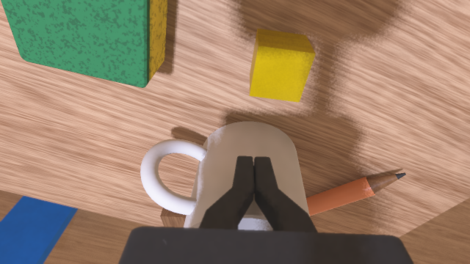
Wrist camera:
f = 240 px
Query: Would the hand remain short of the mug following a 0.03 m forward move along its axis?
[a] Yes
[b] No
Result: [b]
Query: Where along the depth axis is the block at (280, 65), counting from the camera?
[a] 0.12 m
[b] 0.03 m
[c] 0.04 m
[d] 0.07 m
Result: [a]
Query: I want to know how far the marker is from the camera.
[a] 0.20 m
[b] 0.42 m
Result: [a]
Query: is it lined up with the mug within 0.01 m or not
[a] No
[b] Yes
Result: [a]
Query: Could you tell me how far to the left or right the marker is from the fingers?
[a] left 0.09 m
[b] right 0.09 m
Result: [b]
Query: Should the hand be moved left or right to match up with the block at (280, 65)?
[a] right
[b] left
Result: [a]
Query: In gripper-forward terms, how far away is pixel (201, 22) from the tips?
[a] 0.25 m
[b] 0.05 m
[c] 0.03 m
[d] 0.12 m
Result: [b]
